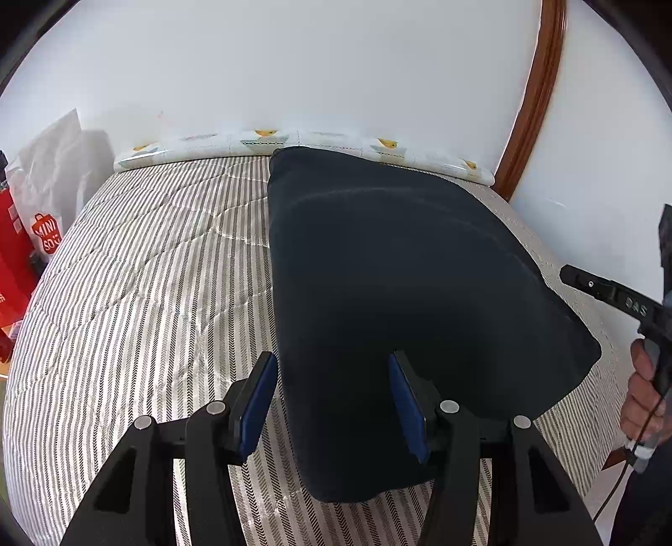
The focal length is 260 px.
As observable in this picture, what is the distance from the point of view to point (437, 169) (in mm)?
507

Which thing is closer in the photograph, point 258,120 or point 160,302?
point 160,302

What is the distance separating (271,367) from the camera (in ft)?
0.355

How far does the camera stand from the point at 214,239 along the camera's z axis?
250 millimetres

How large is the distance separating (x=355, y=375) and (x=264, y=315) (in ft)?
0.327

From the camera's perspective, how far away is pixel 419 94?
40.3 cm

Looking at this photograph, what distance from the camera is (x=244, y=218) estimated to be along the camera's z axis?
0.926 feet

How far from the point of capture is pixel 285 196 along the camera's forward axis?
0.238 meters

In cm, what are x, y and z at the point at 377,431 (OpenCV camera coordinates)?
(2.3, 7.0, 11.4)

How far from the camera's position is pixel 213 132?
1.255ft

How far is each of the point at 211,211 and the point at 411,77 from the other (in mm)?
462

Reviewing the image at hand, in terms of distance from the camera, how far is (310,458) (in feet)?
0.341

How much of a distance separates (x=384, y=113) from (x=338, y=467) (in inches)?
22.04

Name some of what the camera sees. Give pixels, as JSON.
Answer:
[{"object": "patterned pillow", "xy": [328, 145]}]

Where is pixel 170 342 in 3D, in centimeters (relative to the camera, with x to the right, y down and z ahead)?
(-12.3, 4.1, 16.8)

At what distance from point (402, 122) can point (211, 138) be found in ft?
1.260

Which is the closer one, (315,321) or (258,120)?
(315,321)

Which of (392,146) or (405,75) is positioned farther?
(392,146)
